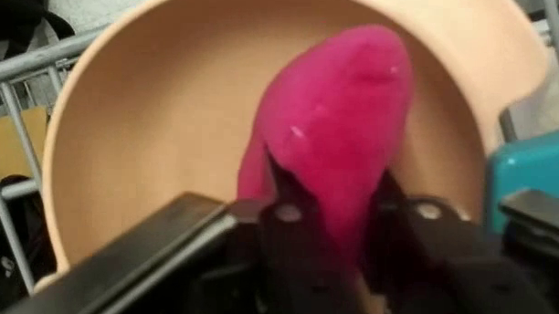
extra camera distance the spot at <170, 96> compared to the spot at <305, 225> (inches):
3
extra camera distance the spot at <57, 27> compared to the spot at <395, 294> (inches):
29
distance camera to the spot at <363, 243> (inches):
6
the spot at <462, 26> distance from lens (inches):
6
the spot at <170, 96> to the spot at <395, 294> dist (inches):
4
